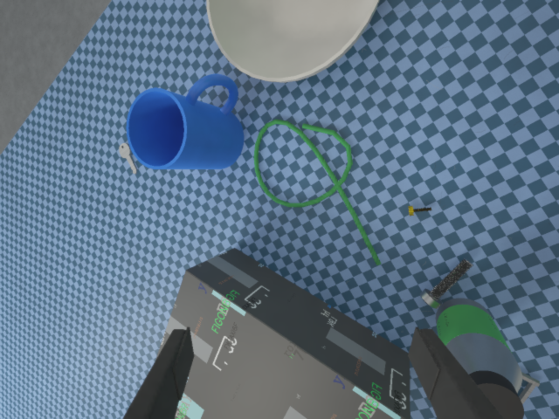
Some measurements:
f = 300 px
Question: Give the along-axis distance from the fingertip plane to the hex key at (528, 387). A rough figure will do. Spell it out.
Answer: Ninety-one millimetres.

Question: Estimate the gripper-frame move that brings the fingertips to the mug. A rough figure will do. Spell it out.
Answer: Left eighty millimetres, up forty-eight millimetres, forward two hundred four millimetres.

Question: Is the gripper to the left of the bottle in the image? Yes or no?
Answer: Yes.

